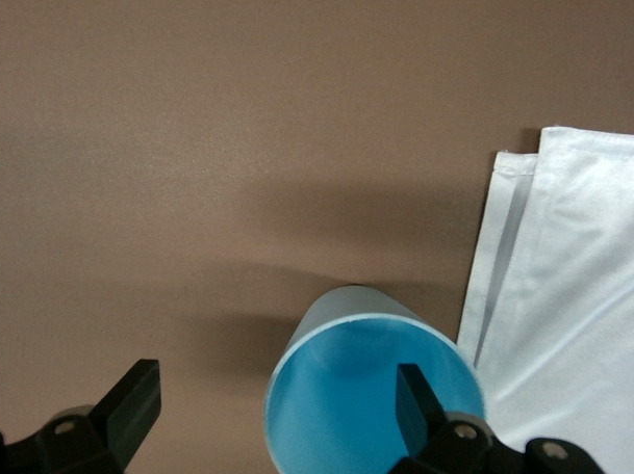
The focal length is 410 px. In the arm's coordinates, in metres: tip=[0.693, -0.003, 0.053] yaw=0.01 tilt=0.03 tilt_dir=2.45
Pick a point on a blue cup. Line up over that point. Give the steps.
Blue cup: pixel (369, 392)
Spot straight below the gripper: (278, 381)
Gap right in the picture ≈ 0.042 m
Gap up in the picture ≈ -0.026 m
Picture right, in the arm's axes = (cos(yaw), sin(yaw)) = (cos(0.01), sin(0.01)) = (1.000, 0.010)
Picture up, in the arm's axes = (-sin(yaw), cos(yaw)) = (-0.010, 1.000)
Move = gap right * picture right + gap up * picture up = 0.042 * (1.000, 0.010) + (-0.026) * (-0.010, 1.000) = (0.042, -0.026) m
Goal = tip + move = (0.693, -0.003) + (0.042, -0.026) = (0.735, -0.029) m
Length of the move = sqrt(0.042^2 + (-0.026)^2) = 0.049 m
Lined up already (within 0.02 m)? 0.049 >= 0.02, so no
